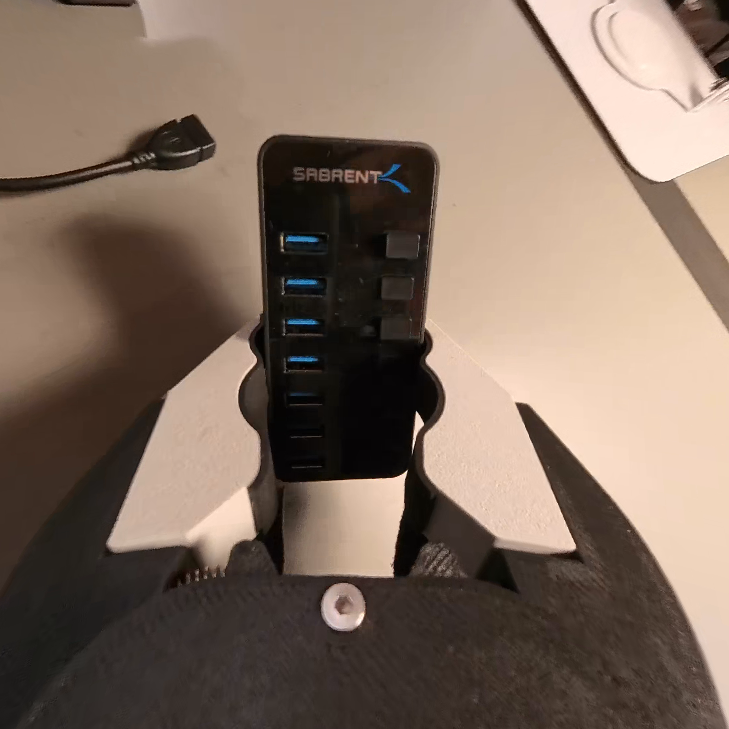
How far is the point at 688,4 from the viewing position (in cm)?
222.7

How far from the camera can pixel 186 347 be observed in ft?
0.531

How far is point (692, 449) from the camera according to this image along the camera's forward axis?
0.799 ft

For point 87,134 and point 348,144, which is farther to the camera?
point 87,134

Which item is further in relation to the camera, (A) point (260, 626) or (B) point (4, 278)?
(B) point (4, 278)

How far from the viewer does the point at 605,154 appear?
0.281 m

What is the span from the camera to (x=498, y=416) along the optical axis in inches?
3.63

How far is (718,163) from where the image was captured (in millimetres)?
323

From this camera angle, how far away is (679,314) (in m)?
0.268

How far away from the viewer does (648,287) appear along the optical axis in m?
0.264

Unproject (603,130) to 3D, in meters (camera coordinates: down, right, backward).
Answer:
(-0.181, 0.181, -0.288)

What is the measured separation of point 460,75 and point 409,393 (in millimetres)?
254

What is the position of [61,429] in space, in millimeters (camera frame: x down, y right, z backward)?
(25, -121, -141)

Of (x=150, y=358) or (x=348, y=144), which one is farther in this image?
(x=150, y=358)

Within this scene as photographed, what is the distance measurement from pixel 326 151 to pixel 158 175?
4.97 inches

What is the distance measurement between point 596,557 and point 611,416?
0.197m

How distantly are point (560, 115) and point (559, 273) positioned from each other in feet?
0.431
